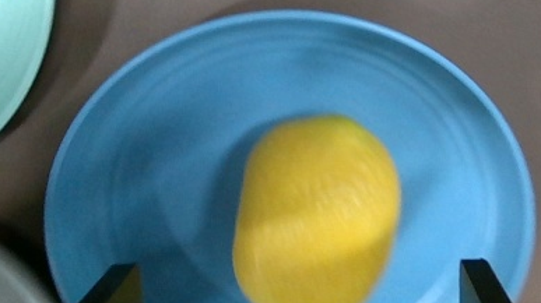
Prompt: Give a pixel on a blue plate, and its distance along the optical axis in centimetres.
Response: x=460, y=140, 22.2 cm

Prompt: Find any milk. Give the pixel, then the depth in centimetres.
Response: The camera can't see the milk from here.

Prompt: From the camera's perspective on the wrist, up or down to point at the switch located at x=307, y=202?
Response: No switch in view, so I can't say.

